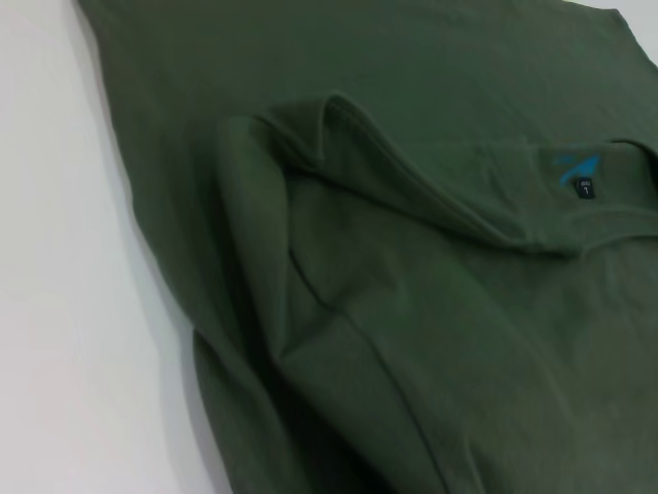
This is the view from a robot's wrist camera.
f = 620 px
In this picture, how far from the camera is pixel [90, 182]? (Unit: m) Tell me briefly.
Pixel [90, 182] appears at a camera distance of 0.228 metres.
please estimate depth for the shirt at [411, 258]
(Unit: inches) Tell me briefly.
The camera is separated from the shirt at [411, 258] by 10.7 inches.
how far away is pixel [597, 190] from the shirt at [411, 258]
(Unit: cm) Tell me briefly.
The distance separating the shirt at [411, 258] and pixel [597, 190] is roughly 17.3 centimetres.
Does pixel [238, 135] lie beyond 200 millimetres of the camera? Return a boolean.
true
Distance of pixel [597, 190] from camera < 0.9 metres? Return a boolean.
true
